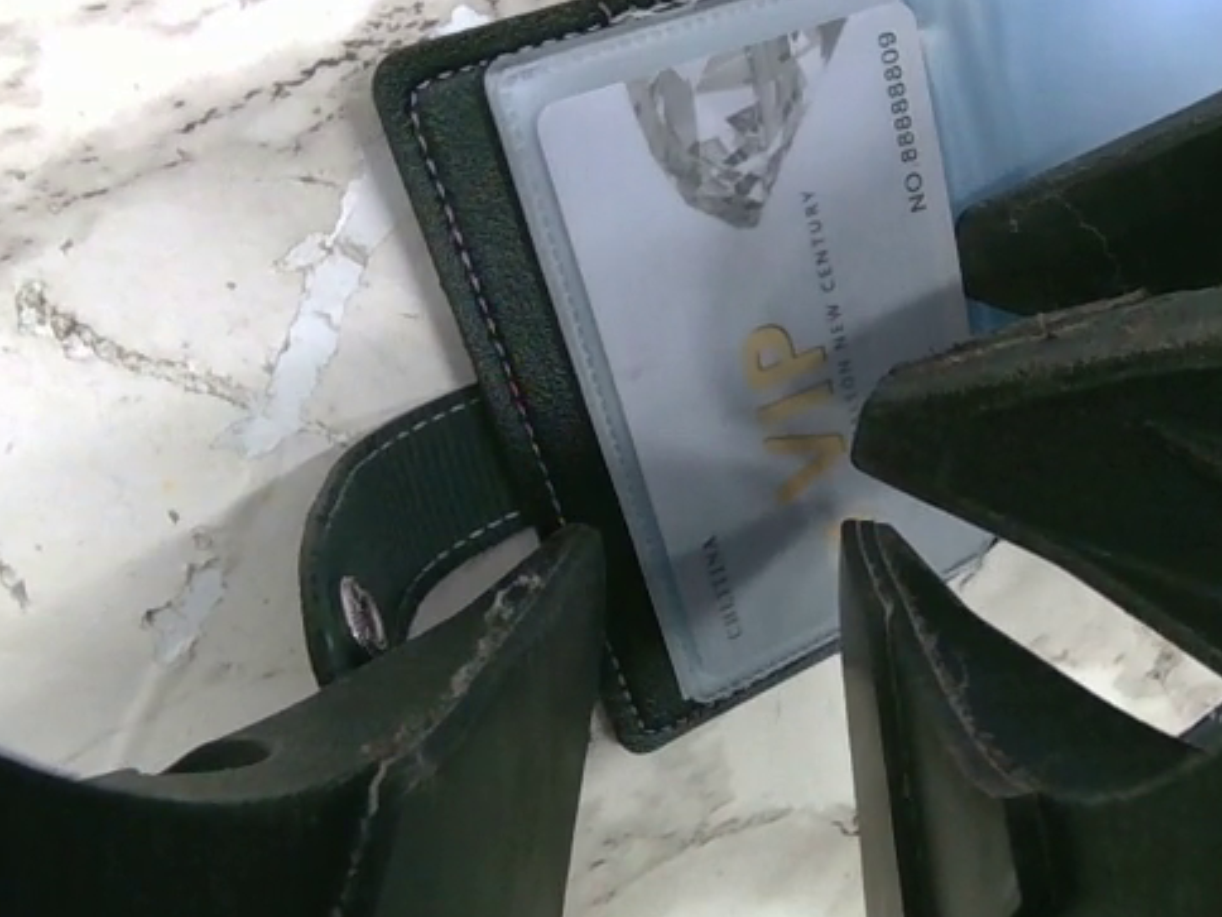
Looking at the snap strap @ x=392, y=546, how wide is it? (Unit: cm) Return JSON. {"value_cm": 2.0}
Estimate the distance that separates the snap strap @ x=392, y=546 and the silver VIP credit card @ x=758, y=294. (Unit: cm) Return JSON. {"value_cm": 5.8}
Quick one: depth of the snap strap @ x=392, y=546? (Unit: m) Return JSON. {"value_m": 0.136}
